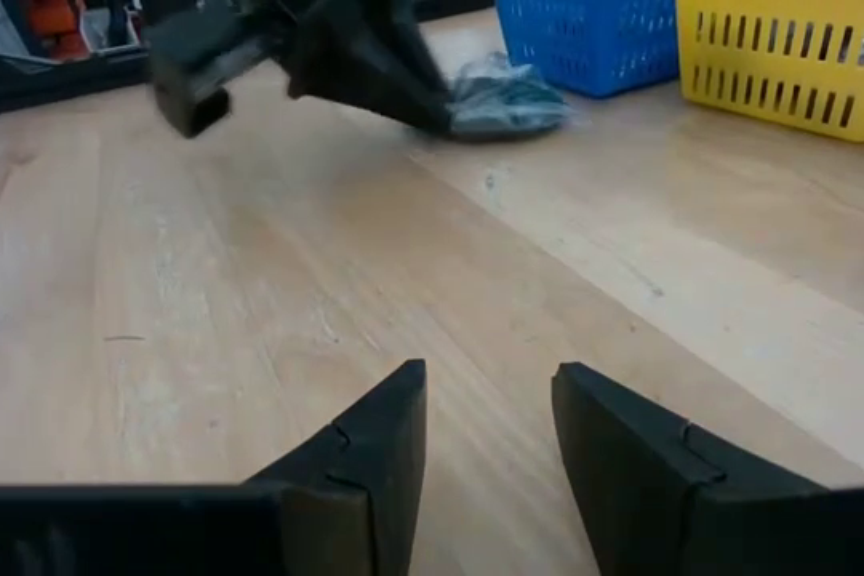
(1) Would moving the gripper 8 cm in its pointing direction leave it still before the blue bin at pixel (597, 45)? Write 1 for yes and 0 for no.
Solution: 1
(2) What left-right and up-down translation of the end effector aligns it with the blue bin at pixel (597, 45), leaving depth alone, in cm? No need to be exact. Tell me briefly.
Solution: Adjust 7 cm to the right and 8 cm up.
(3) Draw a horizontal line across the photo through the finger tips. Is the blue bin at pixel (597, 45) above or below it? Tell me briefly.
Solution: The blue bin at pixel (597, 45) appears above the finger tips in the photo.
